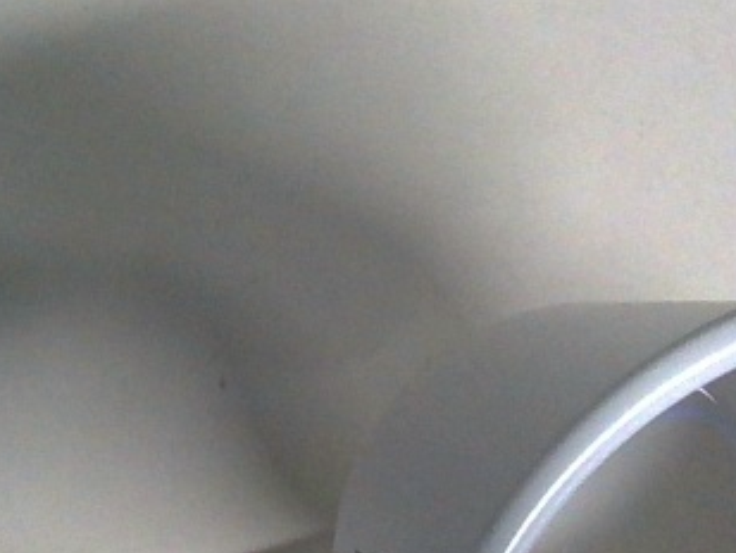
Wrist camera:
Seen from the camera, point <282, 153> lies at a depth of 8.3 in.
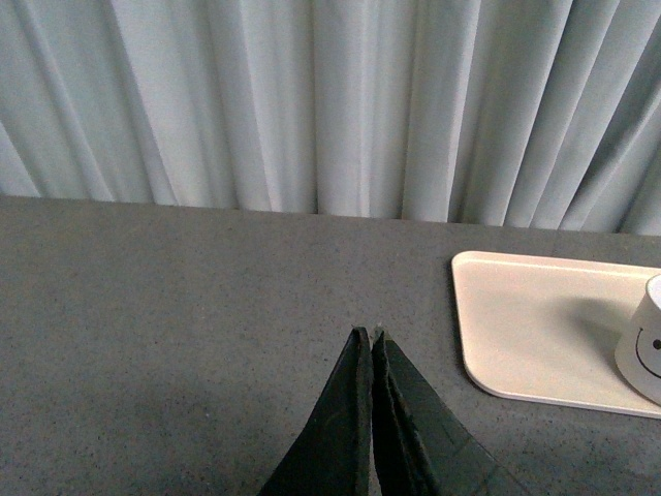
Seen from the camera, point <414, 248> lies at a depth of 22.6 in.
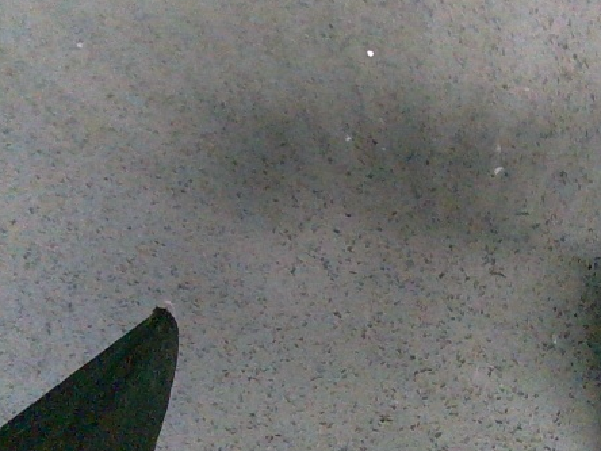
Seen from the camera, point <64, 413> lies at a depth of 2.9 in.
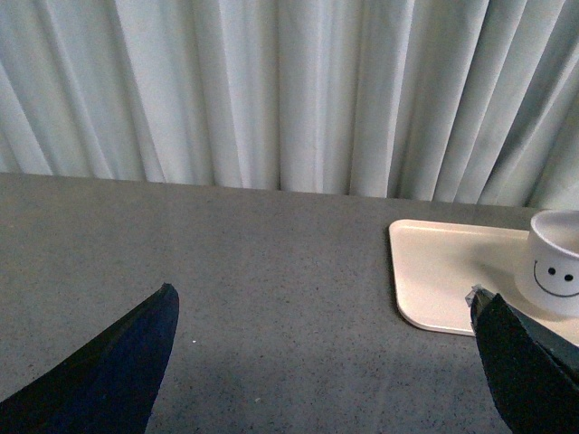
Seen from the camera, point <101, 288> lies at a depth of 17.9 in.
